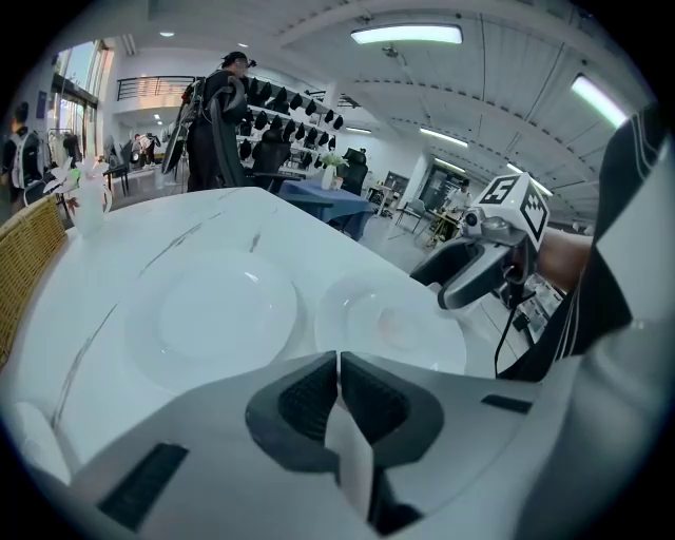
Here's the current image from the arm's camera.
### How far away does the point at 264,270 sit from the point where this was shot in centimeters? Just the number.
16.4

### Please tell me the depth of the point at 273,222 as seen from the camera. Report lengths in centimeters. Just the number.
28.4

### camera to the point at 427,348 distance pls
Report lengths in centimeters. Just the number.
14.5

### what is distance of the point at 293,171 to the camera
Report lengths in centimeters. Just the number.
260.9

